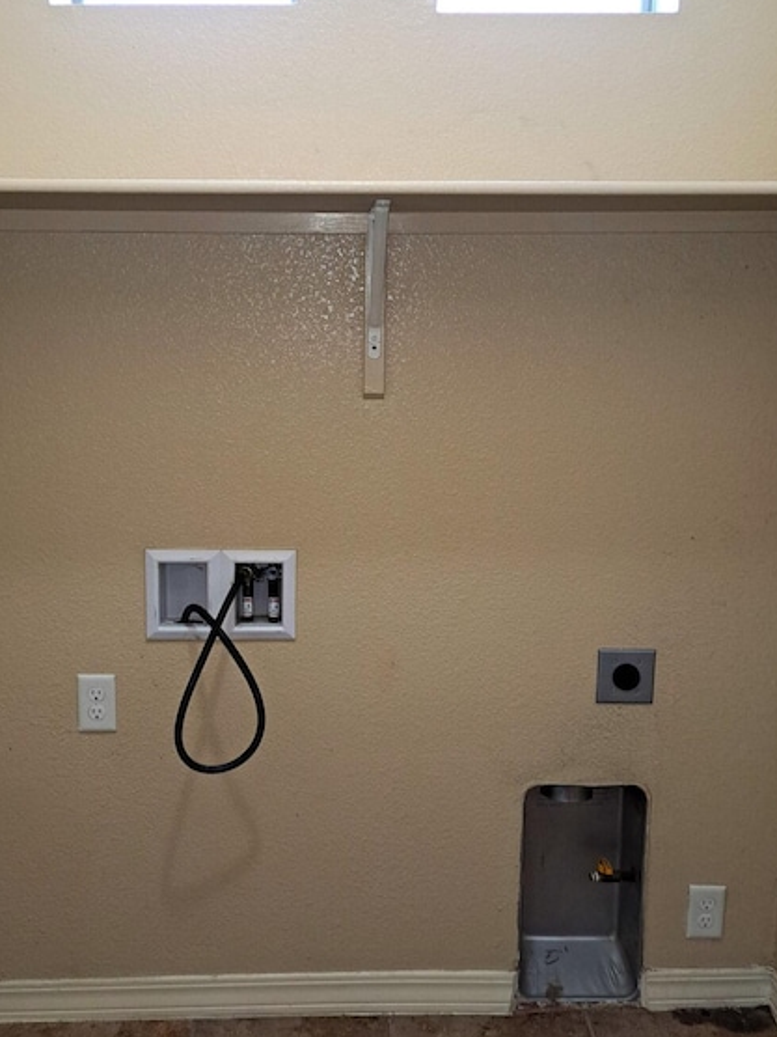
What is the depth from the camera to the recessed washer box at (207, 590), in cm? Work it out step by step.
Edges: (145, 595), (296, 595)
Actual size across the view ~ 27.9 cm
Size in the image = 296 - 145 = 151 px
Focal length ~ 1000 px
Depth = focal length * actual size / size in the image = 1000 * 27.9 / 151 = 184.8 cm
